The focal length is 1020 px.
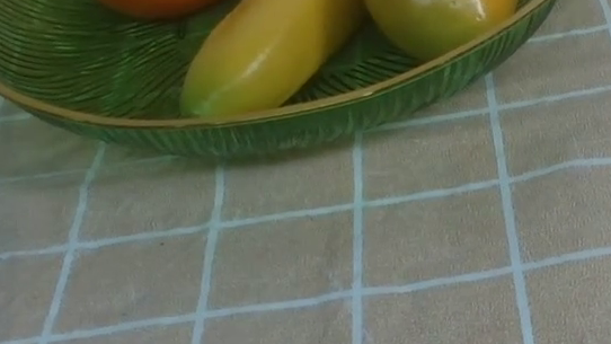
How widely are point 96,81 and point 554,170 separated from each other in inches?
7.57

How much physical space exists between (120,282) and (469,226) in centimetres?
11.3

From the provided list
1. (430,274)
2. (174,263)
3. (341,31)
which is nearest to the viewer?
(430,274)

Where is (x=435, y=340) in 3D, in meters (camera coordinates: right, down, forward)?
(0.036, 0.047, 0.282)

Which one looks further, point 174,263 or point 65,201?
point 65,201

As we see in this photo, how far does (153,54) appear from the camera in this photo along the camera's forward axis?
1.416 feet

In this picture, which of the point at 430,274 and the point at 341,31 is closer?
the point at 430,274

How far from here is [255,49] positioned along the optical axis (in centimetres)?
34.9

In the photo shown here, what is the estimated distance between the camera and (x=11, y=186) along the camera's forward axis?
0.387 m

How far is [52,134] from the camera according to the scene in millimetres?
406

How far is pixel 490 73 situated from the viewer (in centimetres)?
37.0

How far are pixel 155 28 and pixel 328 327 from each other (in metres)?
0.195

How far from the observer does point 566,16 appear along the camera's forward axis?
0.386 metres

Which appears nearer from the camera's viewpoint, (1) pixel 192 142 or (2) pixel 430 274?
(2) pixel 430 274

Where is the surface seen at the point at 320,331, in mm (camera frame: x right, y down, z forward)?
(4, 46, 296)

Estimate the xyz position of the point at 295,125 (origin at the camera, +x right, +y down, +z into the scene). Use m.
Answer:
(-0.003, -0.015, 0.327)

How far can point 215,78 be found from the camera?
0.347m

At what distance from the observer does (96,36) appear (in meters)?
0.440

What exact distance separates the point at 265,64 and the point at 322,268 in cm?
7.7

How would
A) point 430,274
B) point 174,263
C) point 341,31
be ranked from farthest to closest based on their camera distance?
point 341,31
point 174,263
point 430,274

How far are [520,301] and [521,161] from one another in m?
0.060

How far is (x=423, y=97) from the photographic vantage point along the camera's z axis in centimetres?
33.4

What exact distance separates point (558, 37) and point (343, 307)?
0.144 meters
